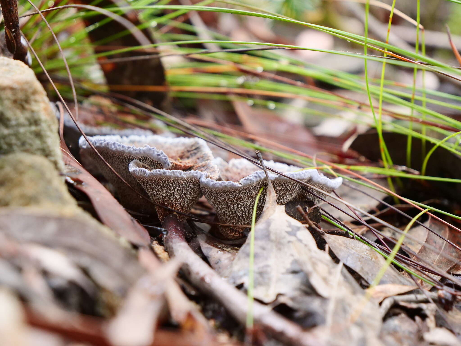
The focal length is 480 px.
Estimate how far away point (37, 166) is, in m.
0.148
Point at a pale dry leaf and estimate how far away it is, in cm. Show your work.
Position in the image: (364, 260)
Endpoints: (323, 236), (412, 289)
Size in pixels = √((412 − 323)² + (289 − 236)²) = 104 px
True size ≈ 4.0 cm
Depth = focal length × true size / size in pixels = 480 × 4.0 / 104 = 18.5 cm
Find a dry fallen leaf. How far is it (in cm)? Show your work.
Position in the image: (104, 202)
Endpoints: (61, 143), (145, 245)
Size in pixels = √((145 − 61)² + (245 − 143)²) = 132 px
True size ≈ 4.7 cm
Depth = focal length × true size / size in pixels = 480 × 4.7 / 132 = 17.1 cm
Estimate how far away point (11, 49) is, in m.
0.204
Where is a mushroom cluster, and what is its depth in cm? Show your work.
Position in the image: (195, 177)
Endpoints: (82, 158), (335, 188)
Size in pixels = √((335 − 82)² + (188 − 158)²) = 255 px
True size ≈ 10.5 cm
Depth = focal length × true size / size in pixels = 480 × 10.5 / 255 = 19.8 cm
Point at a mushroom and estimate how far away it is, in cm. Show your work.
Position in the image: (248, 186)
Endpoints: (207, 199), (341, 178)
Size in pixels = √((341 − 207)² + (199 − 178)²) = 136 px
True size ≈ 5.5 cm
Depth = focal length × true size / size in pixels = 480 × 5.5 / 136 = 19.4 cm
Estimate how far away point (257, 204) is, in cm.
19.8
